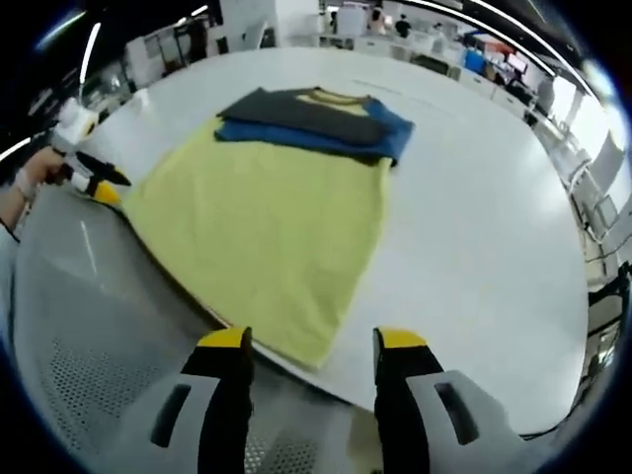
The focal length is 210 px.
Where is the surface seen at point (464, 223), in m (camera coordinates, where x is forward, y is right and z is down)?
(0.196, 0.176, -0.016)

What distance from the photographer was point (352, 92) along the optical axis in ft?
1.26

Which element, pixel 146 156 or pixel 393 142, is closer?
pixel 393 142

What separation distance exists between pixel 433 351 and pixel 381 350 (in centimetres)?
9.9

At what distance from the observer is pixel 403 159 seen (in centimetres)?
25.1

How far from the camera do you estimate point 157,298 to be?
16.9cm

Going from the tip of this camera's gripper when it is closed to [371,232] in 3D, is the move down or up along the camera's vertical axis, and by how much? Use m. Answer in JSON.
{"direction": "up", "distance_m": 0.060}

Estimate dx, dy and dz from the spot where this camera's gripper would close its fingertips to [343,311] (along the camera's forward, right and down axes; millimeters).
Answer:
(29, 13, 3)

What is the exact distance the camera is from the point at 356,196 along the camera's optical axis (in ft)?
0.71

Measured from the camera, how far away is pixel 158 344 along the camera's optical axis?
0.14m

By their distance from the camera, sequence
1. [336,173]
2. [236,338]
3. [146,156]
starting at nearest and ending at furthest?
[236,338] → [336,173] → [146,156]

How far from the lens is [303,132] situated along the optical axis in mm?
283

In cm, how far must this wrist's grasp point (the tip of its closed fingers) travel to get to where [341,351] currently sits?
3.5

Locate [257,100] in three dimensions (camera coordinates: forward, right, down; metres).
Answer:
(0.360, -0.115, -0.287)

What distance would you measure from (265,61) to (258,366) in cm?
100.4

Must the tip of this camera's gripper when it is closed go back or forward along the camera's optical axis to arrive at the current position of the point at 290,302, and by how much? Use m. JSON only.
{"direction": "forward", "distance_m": 0.035}

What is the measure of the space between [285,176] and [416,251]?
0.16 metres

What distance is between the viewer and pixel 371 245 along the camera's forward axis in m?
0.18

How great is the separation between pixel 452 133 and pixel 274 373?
46.2cm

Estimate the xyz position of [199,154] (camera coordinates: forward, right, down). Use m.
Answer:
(0.272, -0.174, -0.128)

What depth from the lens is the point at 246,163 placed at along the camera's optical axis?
9.87 inches

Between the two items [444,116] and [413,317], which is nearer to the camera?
[413,317]

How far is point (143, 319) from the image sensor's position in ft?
0.51

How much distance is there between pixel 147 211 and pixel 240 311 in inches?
8.03

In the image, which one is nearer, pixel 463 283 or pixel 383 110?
pixel 463 283

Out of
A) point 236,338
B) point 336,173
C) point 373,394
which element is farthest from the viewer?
point 336,173

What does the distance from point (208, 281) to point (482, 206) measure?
13.07 inches
